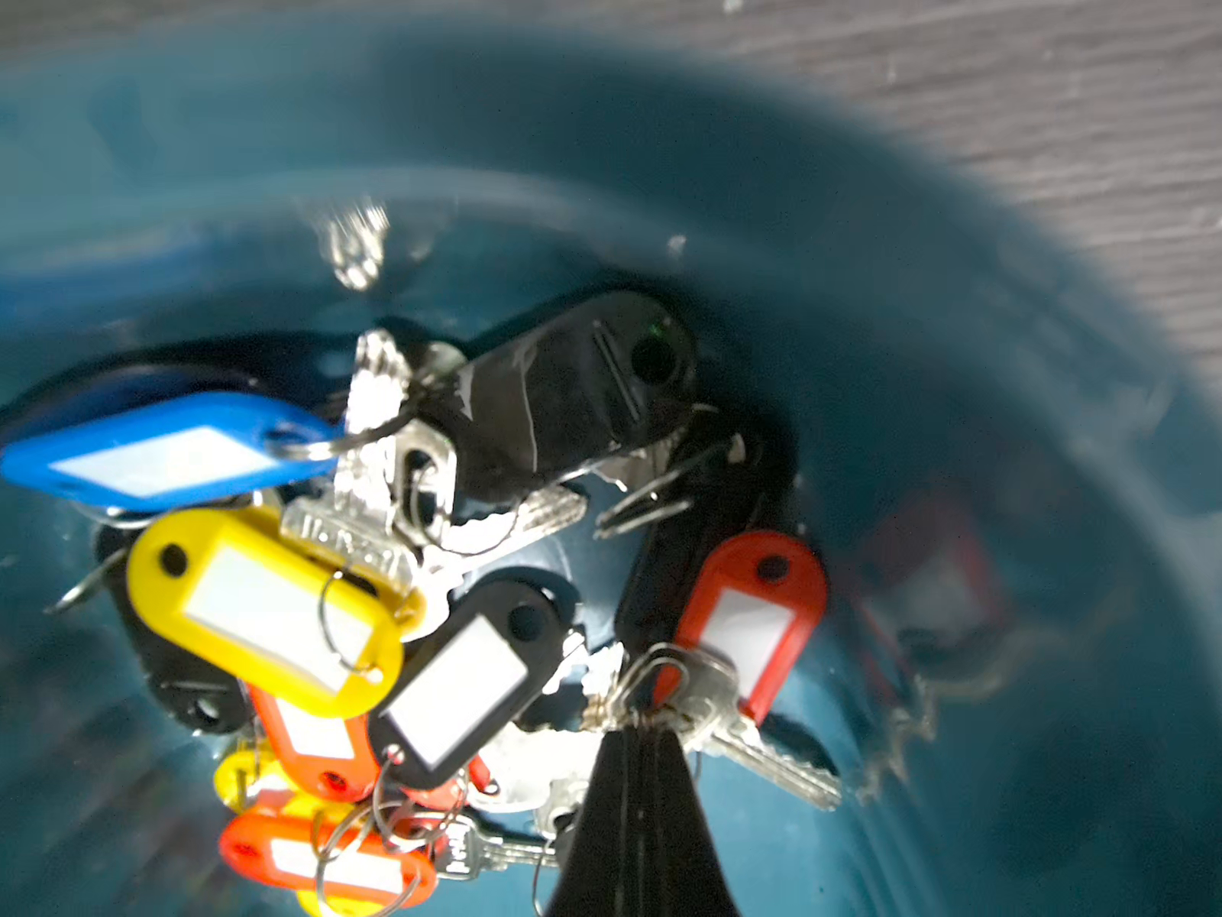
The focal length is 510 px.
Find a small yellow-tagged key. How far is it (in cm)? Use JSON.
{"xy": [227, 594], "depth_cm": 8.9}
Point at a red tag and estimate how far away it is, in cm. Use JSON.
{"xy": [757, 603], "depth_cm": 8.8}
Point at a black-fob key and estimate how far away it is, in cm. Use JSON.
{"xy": [482, 666], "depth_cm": 9.7}
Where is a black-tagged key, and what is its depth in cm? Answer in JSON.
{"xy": [197, 692], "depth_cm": 10.4}
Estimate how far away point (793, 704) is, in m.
0.105
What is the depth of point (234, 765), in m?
0.112
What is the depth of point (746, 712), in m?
0.095
